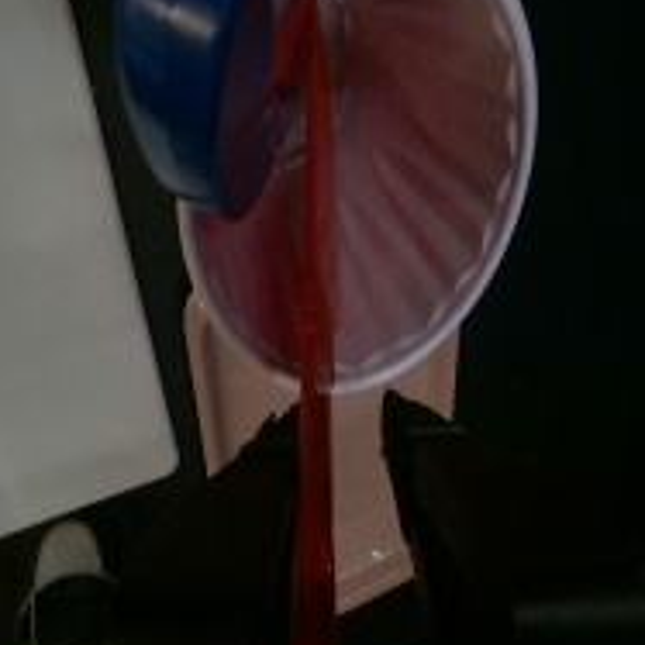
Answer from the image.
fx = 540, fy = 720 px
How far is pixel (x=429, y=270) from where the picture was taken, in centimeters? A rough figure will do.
18 cm.
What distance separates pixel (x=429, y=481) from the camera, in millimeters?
104 mm.
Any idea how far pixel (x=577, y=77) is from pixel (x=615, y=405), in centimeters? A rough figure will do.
22 cm.
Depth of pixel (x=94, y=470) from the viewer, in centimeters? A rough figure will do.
29 cm.
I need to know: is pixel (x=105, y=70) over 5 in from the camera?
Yes.
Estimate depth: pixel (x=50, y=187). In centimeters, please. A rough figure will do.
23 cm.
